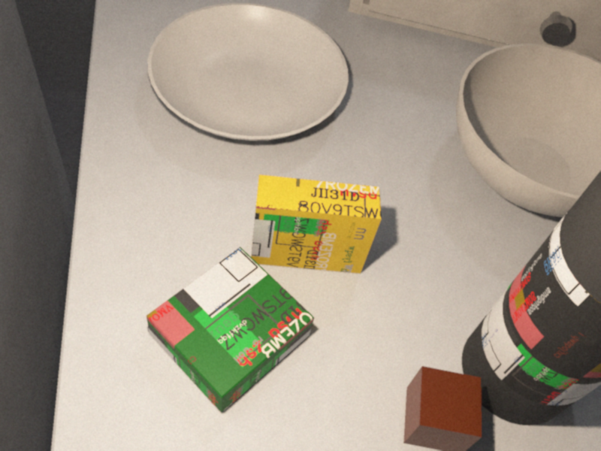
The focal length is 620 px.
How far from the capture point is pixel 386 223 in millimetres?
495

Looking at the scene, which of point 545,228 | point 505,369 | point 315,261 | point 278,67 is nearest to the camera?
point 505,369

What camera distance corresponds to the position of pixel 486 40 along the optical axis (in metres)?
0.638

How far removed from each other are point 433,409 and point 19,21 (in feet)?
2.543

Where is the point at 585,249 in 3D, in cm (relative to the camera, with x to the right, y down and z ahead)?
(13.2, 1.1, 29.0)

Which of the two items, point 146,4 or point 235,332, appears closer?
point 235,332

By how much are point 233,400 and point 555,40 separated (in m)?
0.434

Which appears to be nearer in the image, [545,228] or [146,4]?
[545,228]

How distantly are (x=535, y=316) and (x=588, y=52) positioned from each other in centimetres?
38.2

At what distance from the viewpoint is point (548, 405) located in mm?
381

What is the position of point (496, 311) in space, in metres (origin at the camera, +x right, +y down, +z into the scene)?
(0.120, 0.053, 0.384)

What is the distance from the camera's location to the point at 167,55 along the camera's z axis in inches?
21.46

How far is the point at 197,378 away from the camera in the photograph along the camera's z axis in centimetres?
38.8

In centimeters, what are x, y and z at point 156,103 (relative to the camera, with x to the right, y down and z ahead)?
(-12.4, -10.5, 54.0)

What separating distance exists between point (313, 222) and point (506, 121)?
0.827 ft

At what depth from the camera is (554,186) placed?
0.533 meters

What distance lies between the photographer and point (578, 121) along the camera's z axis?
0.560 meters

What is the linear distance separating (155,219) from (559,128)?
0.366 m

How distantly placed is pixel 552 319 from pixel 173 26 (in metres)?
0.402

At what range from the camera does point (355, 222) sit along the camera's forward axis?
0.411 m

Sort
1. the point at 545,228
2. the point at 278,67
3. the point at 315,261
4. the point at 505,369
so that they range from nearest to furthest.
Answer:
1. the point at 505,369
2. the point at 315,261
3. the point at 545,228
4. the point at 278,67

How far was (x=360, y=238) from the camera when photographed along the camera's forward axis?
42.7 cm

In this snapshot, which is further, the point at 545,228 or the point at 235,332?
the point at 545,228
